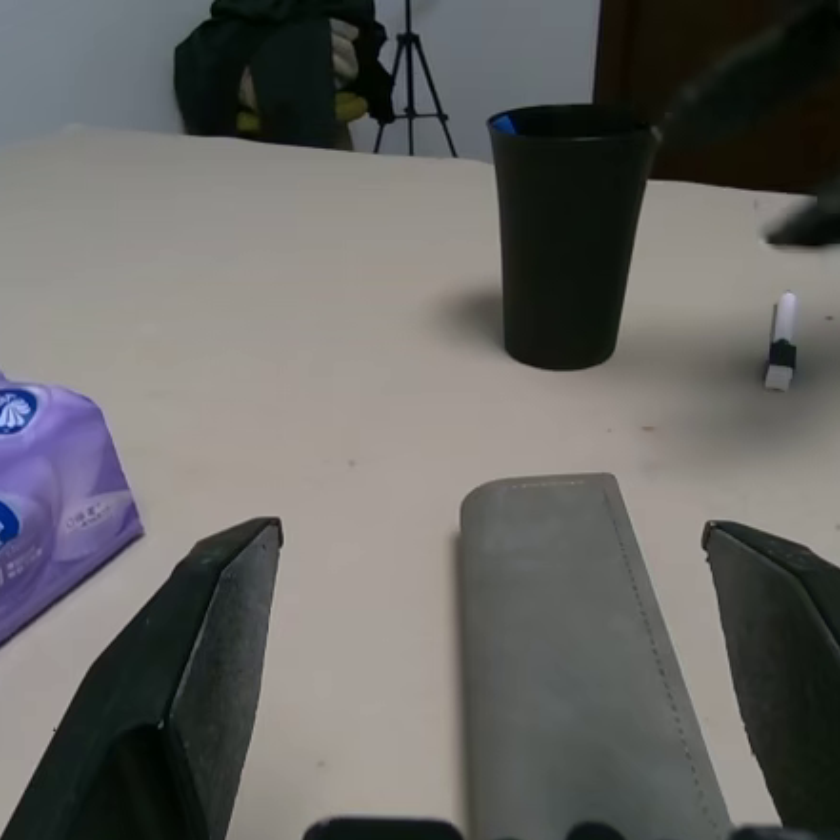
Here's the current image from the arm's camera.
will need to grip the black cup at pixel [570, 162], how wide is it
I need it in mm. About 62 mm.
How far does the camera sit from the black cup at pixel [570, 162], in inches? It's roughly 12.5 in from the lens.
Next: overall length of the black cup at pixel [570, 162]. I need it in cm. It's about 13.1 cm long.
